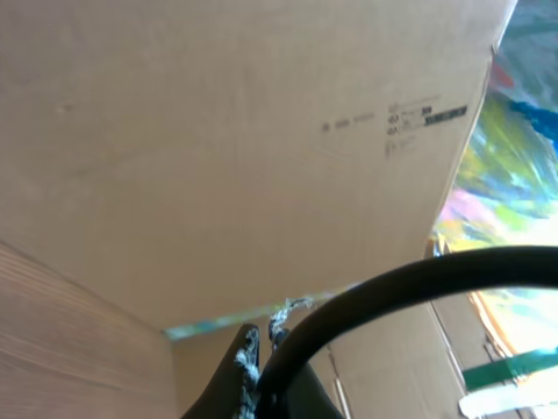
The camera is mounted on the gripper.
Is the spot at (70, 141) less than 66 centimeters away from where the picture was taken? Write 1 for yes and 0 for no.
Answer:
1
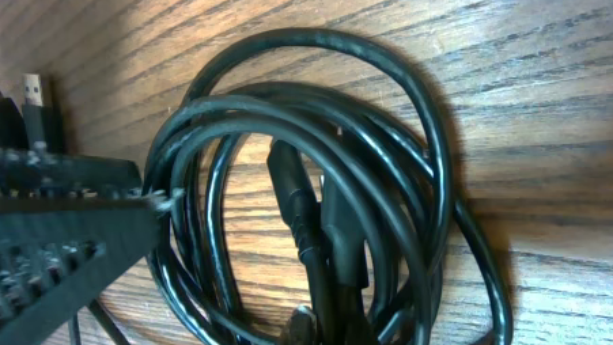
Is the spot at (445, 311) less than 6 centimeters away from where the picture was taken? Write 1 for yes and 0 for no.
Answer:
0
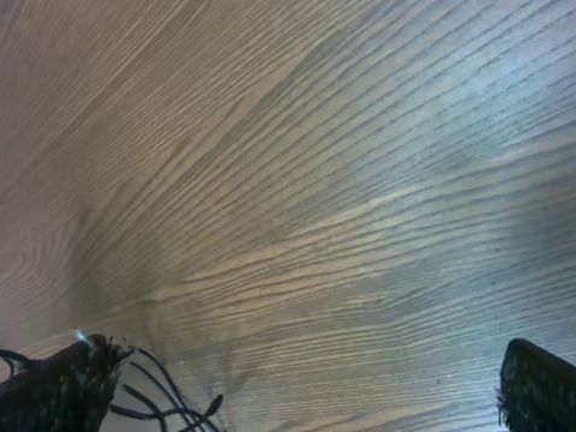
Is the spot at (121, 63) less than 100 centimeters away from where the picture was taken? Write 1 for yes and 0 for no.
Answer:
1
